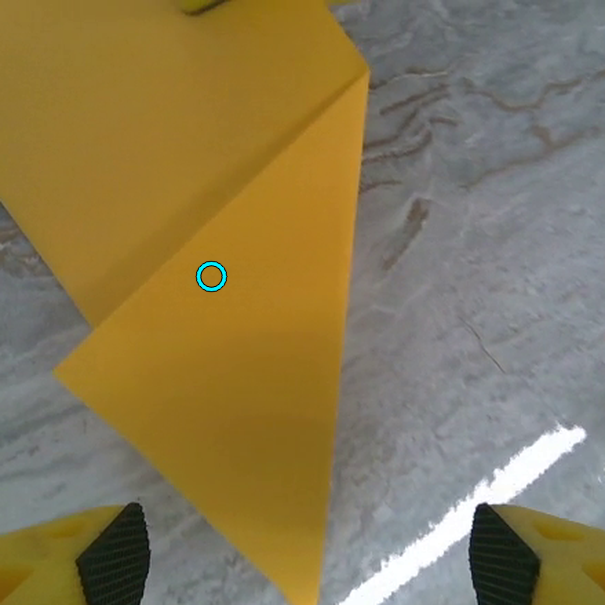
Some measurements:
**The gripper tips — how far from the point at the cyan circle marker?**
approximately 2 in

